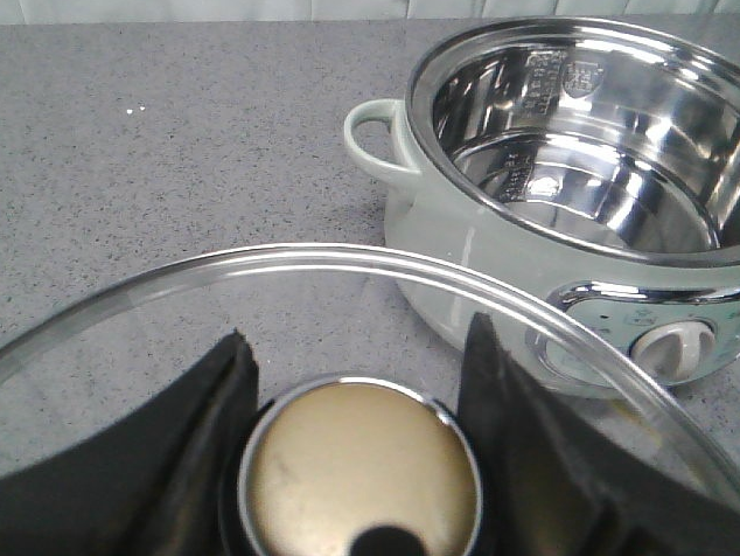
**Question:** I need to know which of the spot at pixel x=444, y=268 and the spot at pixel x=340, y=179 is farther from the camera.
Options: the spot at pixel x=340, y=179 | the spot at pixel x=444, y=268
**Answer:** the spot at pixel x=340, y=179

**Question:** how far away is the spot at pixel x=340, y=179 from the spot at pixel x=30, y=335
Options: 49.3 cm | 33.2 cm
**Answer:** 33.2 cm

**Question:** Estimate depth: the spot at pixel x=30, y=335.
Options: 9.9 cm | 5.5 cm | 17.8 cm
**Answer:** 17.8 cm

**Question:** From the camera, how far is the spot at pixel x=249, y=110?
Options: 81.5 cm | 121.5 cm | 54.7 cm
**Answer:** 54.7 cm

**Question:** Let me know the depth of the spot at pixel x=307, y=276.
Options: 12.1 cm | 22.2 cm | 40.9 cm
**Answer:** 40.9 cm

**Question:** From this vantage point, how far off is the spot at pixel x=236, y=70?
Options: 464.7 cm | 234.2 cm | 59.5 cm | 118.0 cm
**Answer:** 59.5 cm

